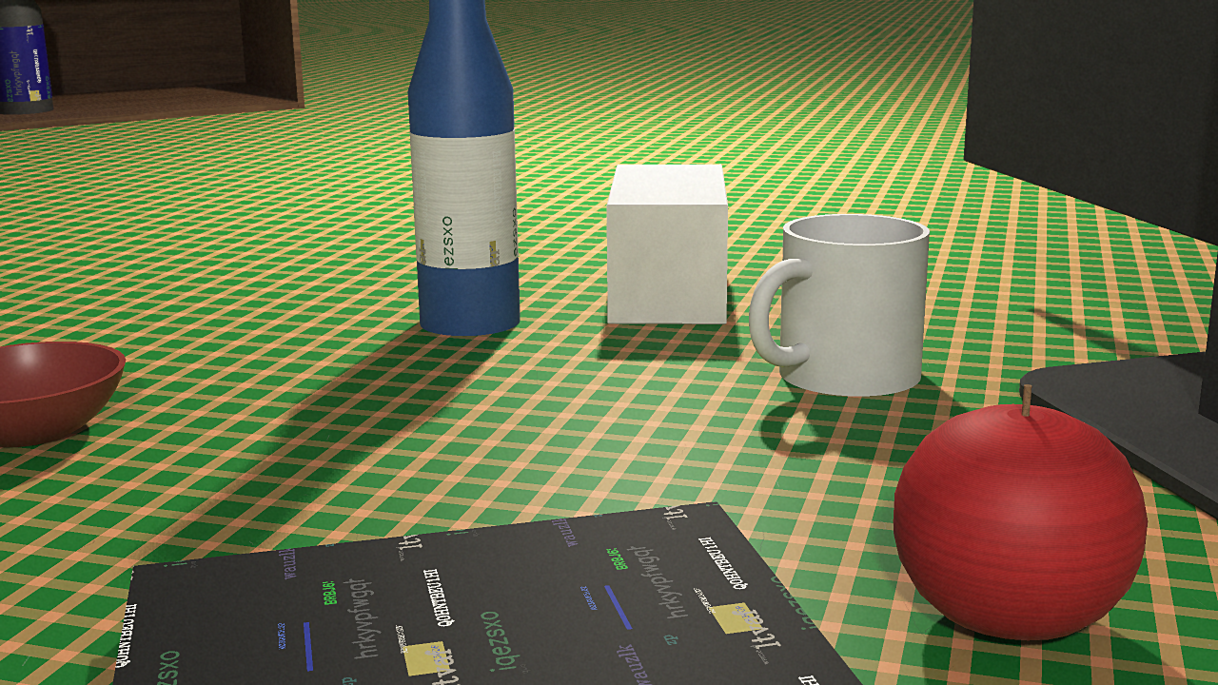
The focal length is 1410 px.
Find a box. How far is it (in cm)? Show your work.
Position in the image: (667, 244)
Endpoints: (607, 244), (727, 244)
Apparent size = 727 - 607 = 120 px
Real size ~ 7.0 cm
Depth = focal length * real size / apparent size = 1410 * 7.0 / 120 = 82.2 cm
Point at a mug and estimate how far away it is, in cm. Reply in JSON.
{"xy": [846, 304], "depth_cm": 69.5}
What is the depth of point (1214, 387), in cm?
63.8
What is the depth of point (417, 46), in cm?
255.8
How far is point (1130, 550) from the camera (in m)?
0.443
